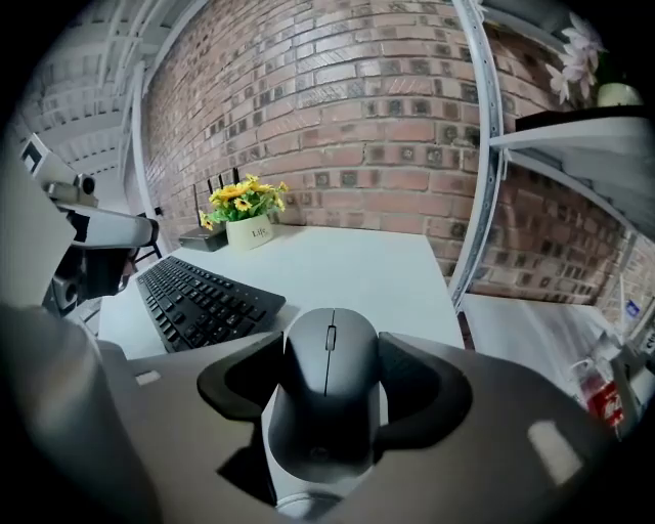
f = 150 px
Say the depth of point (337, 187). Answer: About 41.7 centimetres.
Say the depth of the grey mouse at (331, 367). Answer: About 7.1 centimetres.
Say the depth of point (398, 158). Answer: About 32.2 centimetres.
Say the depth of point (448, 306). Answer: About 17.3 centimetres.
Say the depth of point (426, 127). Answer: About 26.1 centimetres.
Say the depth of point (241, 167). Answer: About 50.0 centimetres.
